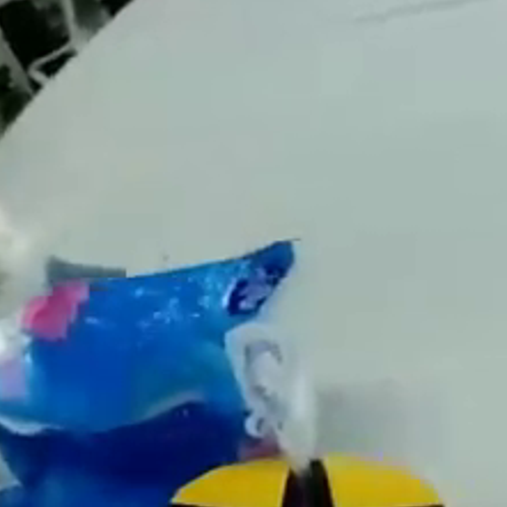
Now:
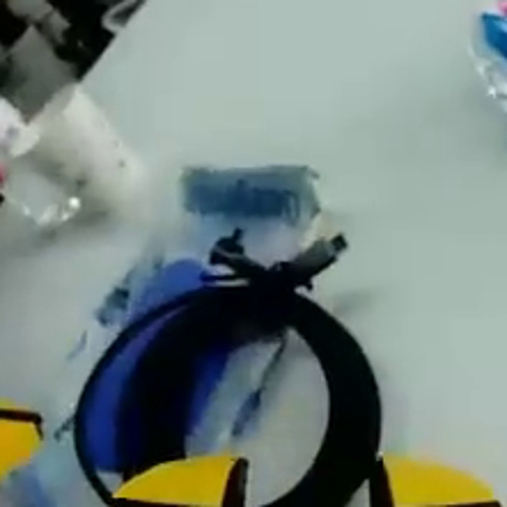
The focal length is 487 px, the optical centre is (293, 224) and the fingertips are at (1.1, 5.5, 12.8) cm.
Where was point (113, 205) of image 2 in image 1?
[6, 273]
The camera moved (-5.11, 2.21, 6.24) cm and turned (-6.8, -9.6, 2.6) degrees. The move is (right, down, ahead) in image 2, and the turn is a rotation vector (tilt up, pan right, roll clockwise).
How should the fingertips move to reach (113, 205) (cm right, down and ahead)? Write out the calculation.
Match in image 1: (6, 273)
Lens distortion: too large to triangulate
Estimated depth ≈ 33.7 cm
Right of the camera ≈ -13.1 cm
Down from the camera ≈ -1.4 cm
Offset = (right, down, depth) - fingertips = (-13.1, -1.4, 33.7) - (1.1, 5.5, 12.8) = (-14.2, -6.9, 20.9) cm
If I closed now, would that point be between the fingertips? no
